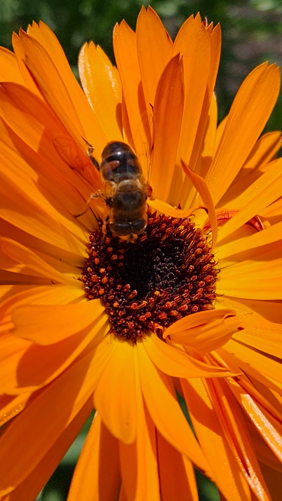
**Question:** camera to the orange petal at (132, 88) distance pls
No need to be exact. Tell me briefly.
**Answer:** Approximately 11 centimeters.

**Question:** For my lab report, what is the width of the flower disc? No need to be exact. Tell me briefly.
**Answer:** Somewhere near 2 centimeters.

